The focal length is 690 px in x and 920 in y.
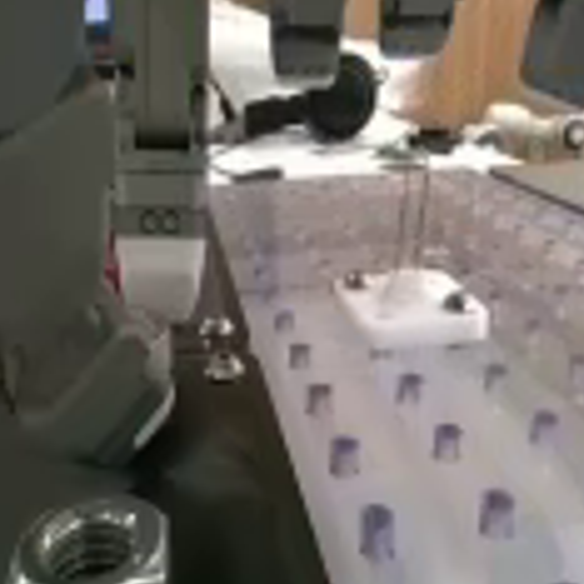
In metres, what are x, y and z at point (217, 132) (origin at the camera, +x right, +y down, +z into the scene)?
(-0.118, -0.188, 1.069)

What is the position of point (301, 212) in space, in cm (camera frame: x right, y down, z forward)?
(0.5, -3.1, 35.5)

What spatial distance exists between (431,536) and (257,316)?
4.28 inches

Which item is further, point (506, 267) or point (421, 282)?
point (506, 267)

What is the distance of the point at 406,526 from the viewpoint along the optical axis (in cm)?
13.1

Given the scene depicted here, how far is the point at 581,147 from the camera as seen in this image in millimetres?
2598

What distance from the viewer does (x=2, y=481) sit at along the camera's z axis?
13.0cm

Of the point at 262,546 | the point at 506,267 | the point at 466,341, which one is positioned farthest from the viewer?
the point at 506,267

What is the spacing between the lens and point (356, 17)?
244.6 cm

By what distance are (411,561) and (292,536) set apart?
0.92 inches

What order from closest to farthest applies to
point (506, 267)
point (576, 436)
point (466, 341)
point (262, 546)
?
point (262, 546)
point (576, 436)
point (466, 341)
point (506, 267)

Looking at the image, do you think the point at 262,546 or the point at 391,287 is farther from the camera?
the point at 391,287

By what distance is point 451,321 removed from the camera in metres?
0.202

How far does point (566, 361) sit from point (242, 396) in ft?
0.307

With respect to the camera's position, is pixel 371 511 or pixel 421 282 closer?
pixel 371 511

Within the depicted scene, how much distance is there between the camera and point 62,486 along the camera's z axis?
12.8 cm

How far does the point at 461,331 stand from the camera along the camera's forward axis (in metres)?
0.203

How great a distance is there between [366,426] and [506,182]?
0.960 feet

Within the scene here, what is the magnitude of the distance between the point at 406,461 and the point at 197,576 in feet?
0.193

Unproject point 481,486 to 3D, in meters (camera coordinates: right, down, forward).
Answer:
(0.039, 0.030, 0.142)

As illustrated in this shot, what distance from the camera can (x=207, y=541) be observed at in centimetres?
11.4

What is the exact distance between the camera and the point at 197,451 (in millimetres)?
138
